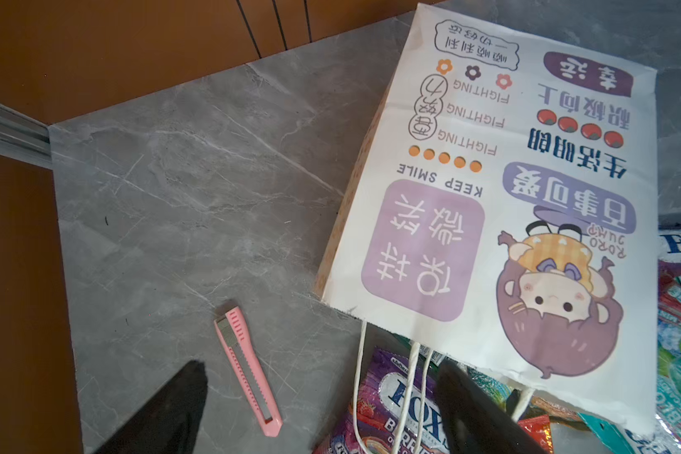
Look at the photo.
(1) To guide a person at the camera from the purple packet at column 389, row 408 to the pink knife at column 247, row 370, do I say go left or right?
Solution: left
(2) Looking at a see-through print of this image from behind, is the pink knife at column 247, row 370 to the left or right of the purple packet at column 389, row 408?
Solution: right
